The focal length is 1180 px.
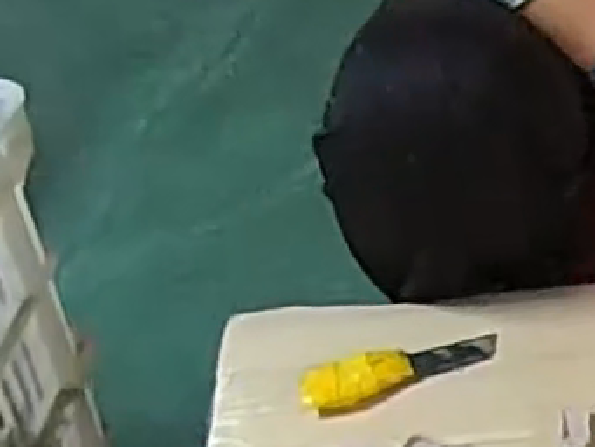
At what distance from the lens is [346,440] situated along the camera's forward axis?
602mm

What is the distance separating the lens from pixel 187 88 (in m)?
1.39

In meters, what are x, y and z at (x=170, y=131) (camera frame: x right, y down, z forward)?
(-0.138, -0.103, 1.366)

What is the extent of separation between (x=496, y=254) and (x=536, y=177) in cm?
6.1

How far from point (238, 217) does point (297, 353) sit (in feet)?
2.23

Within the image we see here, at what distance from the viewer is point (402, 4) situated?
725mm

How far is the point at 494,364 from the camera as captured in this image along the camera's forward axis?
641 millimetres

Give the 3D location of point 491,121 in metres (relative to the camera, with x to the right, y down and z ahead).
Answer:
(0.125, -0.066, 0.753)

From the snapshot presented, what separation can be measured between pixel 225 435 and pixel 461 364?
5.13 inches

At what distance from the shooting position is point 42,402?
30.91 inches

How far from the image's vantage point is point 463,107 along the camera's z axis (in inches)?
29.32

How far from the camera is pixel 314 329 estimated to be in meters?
0.69

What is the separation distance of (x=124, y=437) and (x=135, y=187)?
0.28m

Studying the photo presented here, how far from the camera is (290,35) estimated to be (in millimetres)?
1467

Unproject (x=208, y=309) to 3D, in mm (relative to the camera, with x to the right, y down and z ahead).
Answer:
(-91, 92, 1302)

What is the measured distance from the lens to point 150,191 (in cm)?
133.8
